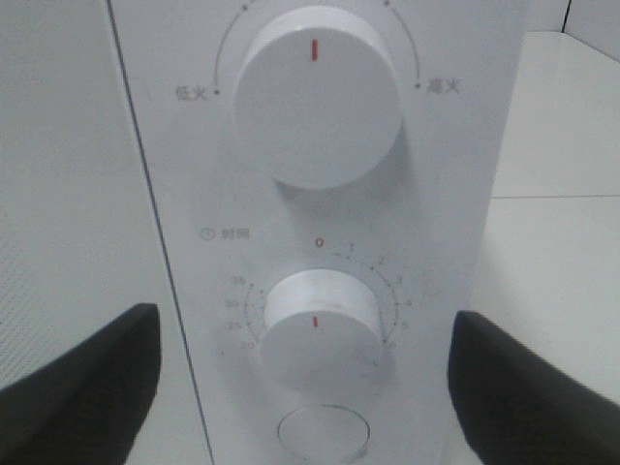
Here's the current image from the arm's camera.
Advance the TCP 2.5 centimetres along its approach direction: would it remain short of the round button? Answer yes or no.

Yes

how much to nudge the hand left or right for the round button

Around 0.6 centimetres to the right.

Vertical misalignment, gripper frame, to the round button: how much and which way?

The round button is 7.4 centimetres down.

